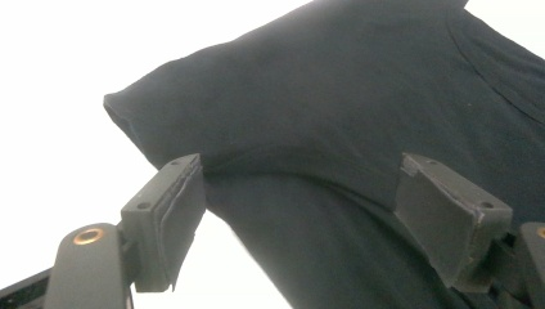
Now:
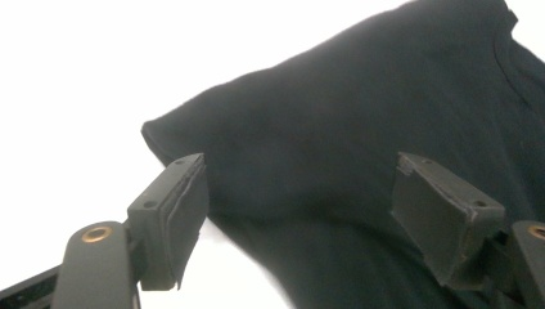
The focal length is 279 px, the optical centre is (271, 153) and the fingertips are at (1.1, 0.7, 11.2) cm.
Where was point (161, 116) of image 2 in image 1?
[123, 89]
